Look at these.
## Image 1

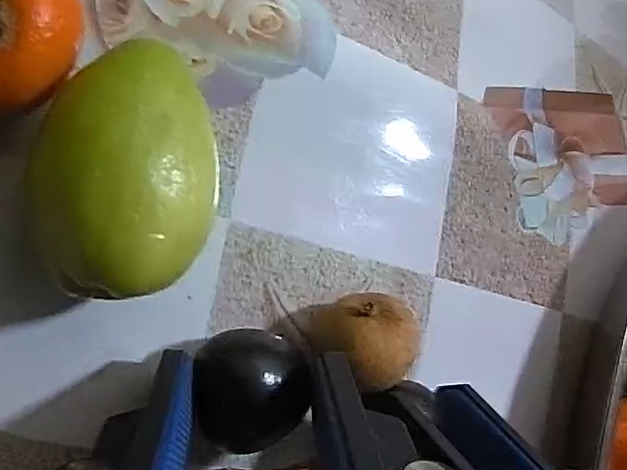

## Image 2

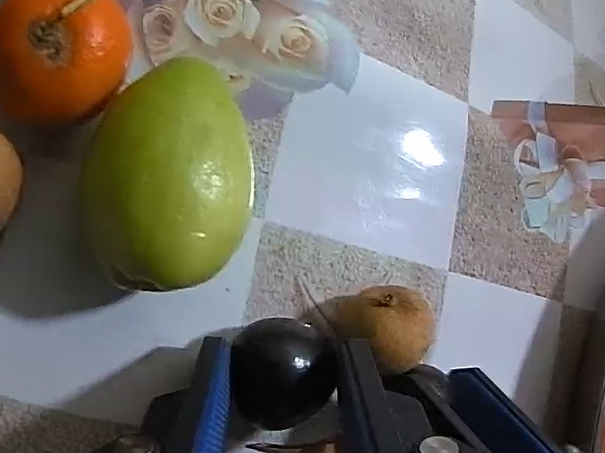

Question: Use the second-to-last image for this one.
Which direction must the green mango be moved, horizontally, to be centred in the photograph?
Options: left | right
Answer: right

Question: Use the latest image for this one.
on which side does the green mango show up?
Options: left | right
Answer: left

